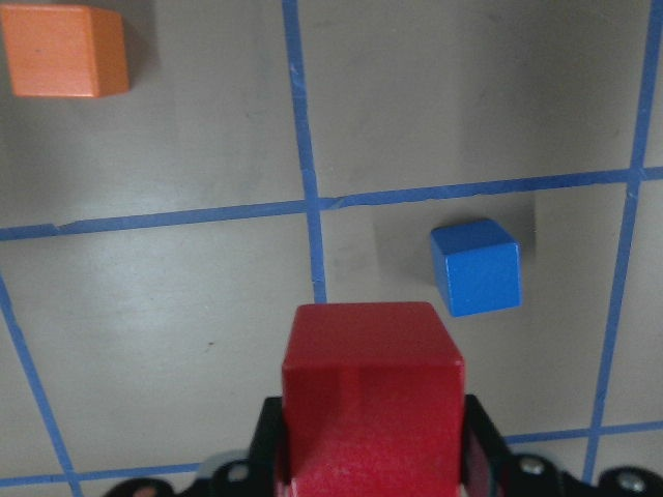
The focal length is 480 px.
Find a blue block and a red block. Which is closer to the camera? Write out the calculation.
Blue block: pixel (474, 254), depth ~ 31.4 cm
Red block: pixel (374, 372), depth ~ 12.9 cm
Comparison: 12.9 < 31.4
Closer: red block
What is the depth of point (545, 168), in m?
0.344
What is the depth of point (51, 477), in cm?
43.9
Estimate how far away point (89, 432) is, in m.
0.422
